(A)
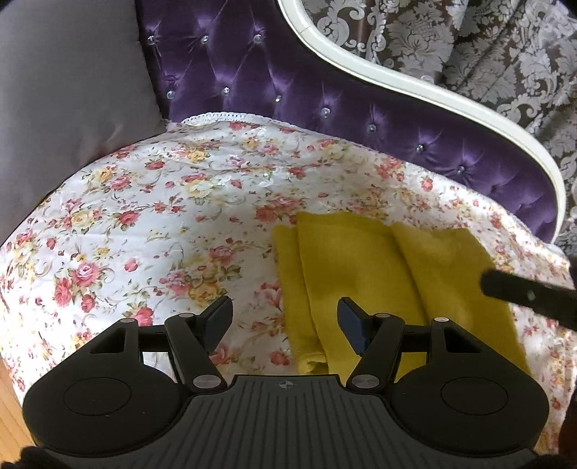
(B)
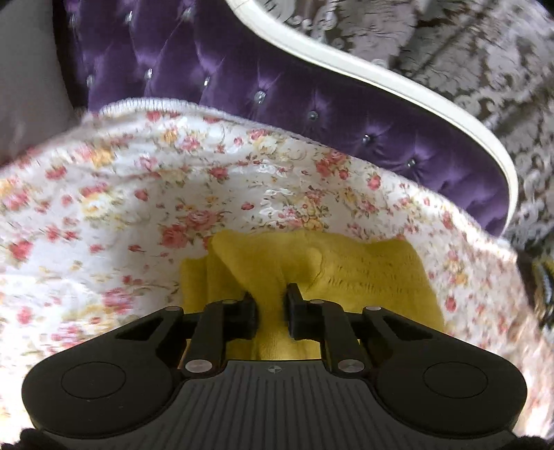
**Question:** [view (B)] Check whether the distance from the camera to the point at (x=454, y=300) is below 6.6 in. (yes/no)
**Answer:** No

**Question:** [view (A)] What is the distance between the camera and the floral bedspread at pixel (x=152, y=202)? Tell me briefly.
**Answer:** Roughly 10.2 in from the viewpoint.

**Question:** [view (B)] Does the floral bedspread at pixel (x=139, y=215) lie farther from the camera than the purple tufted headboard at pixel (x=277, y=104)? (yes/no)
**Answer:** No

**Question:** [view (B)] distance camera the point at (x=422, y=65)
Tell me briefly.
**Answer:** About 12.9 in.

